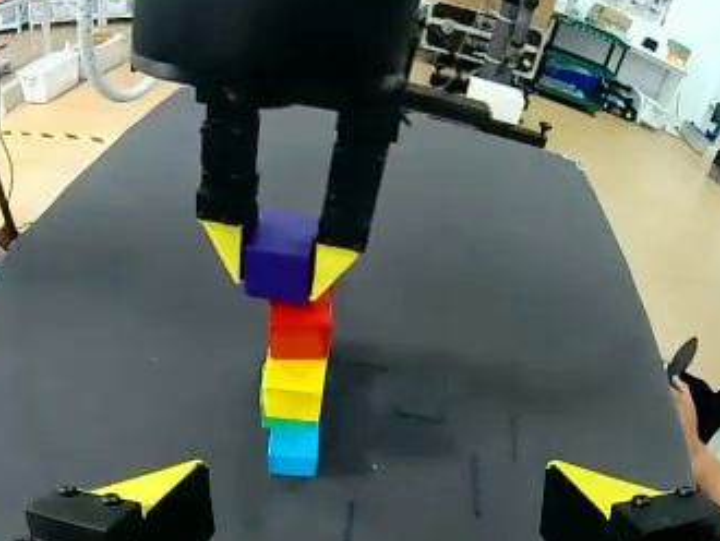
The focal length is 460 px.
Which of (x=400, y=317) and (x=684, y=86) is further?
(x=684, y=86)

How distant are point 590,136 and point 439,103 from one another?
10.514ft

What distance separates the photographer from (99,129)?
2001mm

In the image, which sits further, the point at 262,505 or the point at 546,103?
the point at 546,103

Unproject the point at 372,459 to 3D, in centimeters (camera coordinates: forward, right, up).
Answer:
(28.8, 0.7, -12.5)

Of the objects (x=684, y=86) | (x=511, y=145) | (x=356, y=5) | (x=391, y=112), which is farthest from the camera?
(x=684, y=86)

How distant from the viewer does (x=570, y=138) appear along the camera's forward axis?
2693 mm

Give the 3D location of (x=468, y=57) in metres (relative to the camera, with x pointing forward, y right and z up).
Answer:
(2.910, 0.719, 1.494)

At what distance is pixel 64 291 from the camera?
13.90 inches

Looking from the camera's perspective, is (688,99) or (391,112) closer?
(391,112)

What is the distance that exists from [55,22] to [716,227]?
5735mm

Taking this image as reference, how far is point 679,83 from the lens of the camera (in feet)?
10.155

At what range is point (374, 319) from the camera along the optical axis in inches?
15.01

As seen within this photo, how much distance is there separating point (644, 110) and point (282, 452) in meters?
4.187

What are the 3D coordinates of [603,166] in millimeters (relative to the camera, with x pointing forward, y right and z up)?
(2464, 1447, 654)

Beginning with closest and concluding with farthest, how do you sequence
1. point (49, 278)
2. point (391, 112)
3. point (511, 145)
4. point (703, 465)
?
point (391, 112) < point (49, 278) < point (703, 465) < point (511, 145)

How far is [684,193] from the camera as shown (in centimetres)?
251.0

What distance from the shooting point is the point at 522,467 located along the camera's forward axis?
0.963 ft

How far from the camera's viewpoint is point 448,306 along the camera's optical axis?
0.405m

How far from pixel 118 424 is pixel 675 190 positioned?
321.6 centimetres

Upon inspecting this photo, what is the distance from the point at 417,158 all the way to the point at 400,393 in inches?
14.33

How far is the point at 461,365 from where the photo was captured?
358 mm

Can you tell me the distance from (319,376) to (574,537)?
16.7 cm
